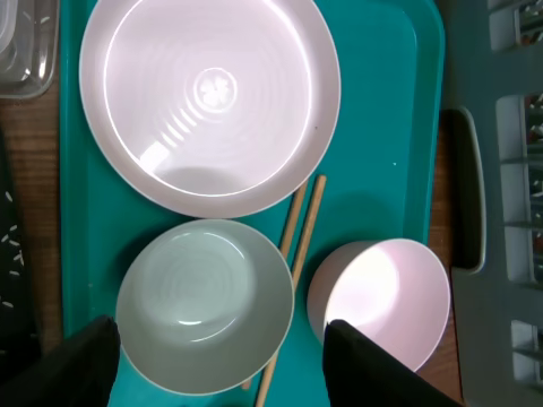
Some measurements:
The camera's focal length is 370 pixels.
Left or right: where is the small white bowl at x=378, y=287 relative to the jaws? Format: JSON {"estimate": "right"}
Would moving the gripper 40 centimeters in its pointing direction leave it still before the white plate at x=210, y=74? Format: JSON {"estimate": false}
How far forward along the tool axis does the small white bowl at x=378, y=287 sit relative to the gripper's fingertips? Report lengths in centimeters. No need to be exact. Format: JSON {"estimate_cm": 19}
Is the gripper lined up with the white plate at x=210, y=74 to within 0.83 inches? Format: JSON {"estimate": false}
